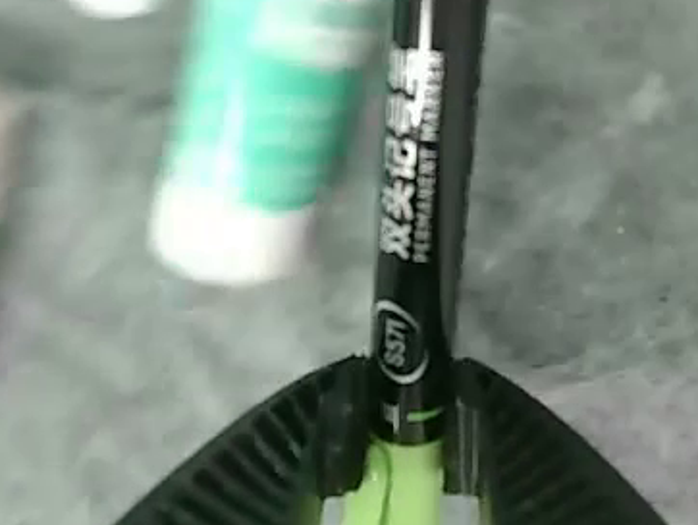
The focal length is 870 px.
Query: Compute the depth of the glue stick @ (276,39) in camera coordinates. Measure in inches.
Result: Approx. 4.4in.
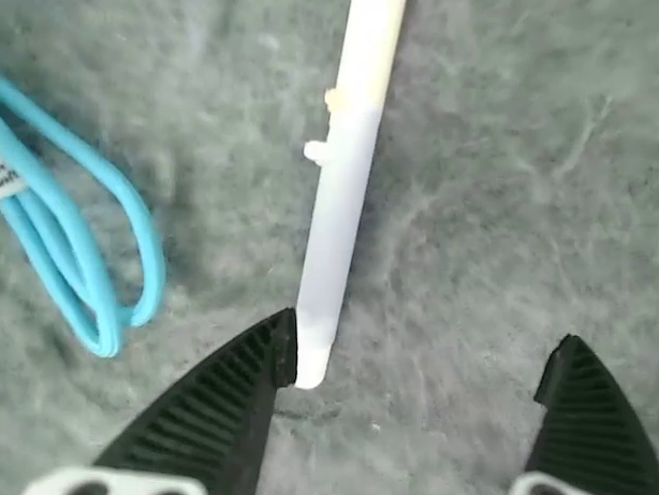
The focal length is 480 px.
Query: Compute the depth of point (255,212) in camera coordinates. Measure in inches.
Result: Approx. 5.3in.
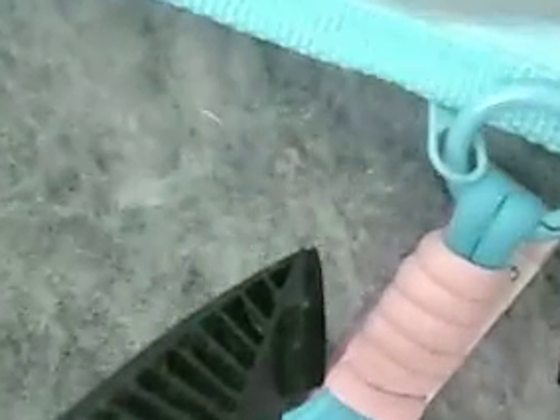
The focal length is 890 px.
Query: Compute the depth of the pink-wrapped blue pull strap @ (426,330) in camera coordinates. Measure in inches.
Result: Approx. 5.3in.
